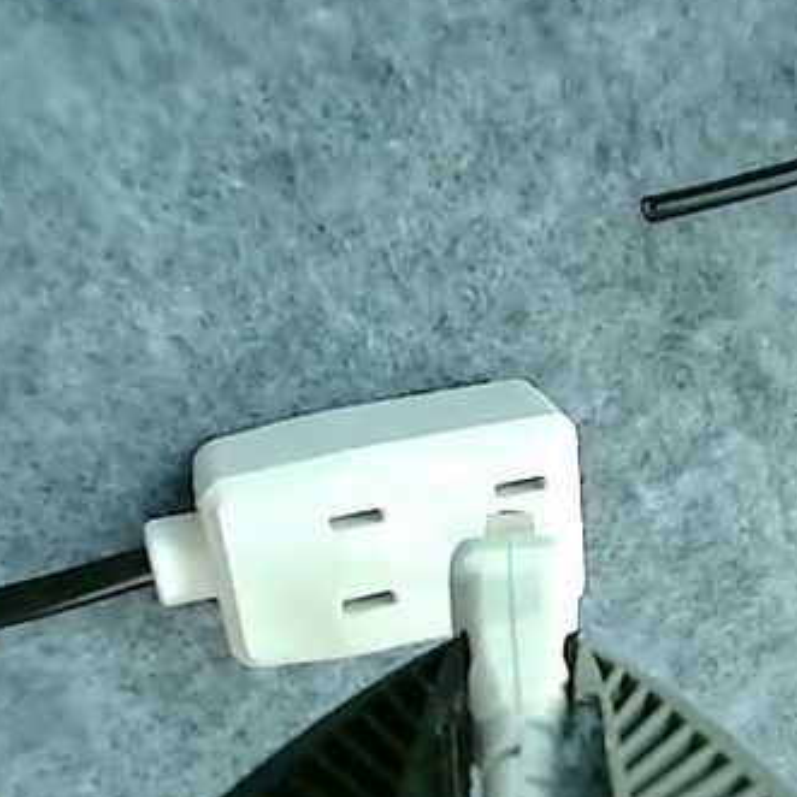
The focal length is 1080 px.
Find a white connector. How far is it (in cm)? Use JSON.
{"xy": [328, 523], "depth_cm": 14.1}
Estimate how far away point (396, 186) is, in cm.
14.3
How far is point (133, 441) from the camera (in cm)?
14.2
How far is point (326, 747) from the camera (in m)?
0.107
